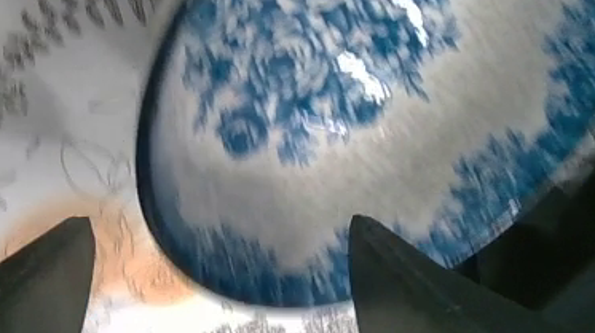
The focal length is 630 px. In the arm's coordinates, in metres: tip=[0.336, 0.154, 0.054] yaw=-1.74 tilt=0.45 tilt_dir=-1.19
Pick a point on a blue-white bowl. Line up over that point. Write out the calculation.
Blue-white bowl: pixel (401, 47)
Spot straight below the gripper: (219, 229)
Offset right in the picture ≈ 0.063 m
Offset up in the picture ≈ 0.023 m
Picture right, in the arm's axes = (cos(yaw), sin(yaw)) = (cos(-1.74), sin(-1.74)) = (-0.168, -0.986)
Picture up, in the arm's axes = (-sin(yaw), cos(yaw)) = (0.986, -0.168)
Move = offset right × picture right + offset up × picture up = 0.063 × (-0.168, -0.986) + 0.023 × (0.986, -0.168) = (0.012, -0.066) m
New position = tip + move = (0.336, 0.154) + (0.012, -0.066) = (0.348, 0.088) m
Length of the move = √(0.012² + (-0.066)²) = 0.067 m
Lined up before the move (within 0.02 m)? 0.067 ≥ 0.02, so no
